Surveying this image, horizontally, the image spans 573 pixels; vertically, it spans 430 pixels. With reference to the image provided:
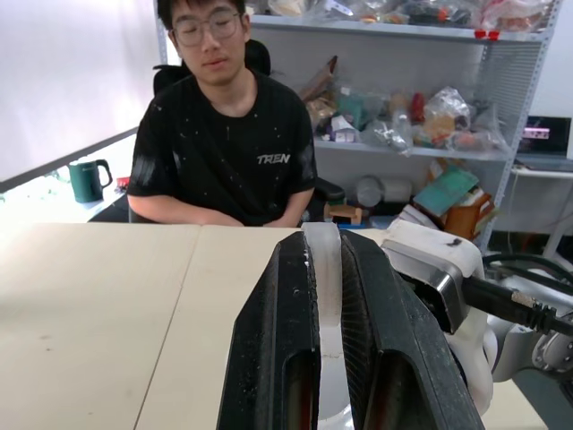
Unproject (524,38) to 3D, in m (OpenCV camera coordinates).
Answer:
(0.898, -0.681, 1.324)

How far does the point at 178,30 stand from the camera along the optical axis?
70.4 centimetres

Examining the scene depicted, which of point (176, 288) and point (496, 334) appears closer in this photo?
point (496, 334)

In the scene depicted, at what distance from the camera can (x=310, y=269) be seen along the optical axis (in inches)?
3.08

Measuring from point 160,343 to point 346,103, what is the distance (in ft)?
4.64

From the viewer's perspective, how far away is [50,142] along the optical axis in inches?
39.45

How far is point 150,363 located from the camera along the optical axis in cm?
36.3

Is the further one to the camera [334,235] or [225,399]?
[334,235]

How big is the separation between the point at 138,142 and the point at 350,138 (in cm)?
95.9

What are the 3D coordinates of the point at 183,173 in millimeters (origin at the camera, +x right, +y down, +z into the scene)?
(-256, -108, 872)

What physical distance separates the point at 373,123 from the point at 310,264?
158.6 centimetres

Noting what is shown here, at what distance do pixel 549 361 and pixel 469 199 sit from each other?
1443 millimetres

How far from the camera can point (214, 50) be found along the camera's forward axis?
0.72 m

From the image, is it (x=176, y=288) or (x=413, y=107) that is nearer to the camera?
(x=176, y=288)

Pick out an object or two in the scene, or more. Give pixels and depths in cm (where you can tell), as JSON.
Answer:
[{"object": "narrow pale plunger rod", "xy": [324, 296], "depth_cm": 9.3}, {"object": "green mug", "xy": [87, 181], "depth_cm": 137.8}, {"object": "pale table", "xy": [98, 296]}, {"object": "black T-shirt", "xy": [225, 144], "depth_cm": 86.0}]

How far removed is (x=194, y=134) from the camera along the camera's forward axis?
2.776 ft

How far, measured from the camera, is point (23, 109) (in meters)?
0.91

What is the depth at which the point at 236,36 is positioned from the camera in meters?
0.73
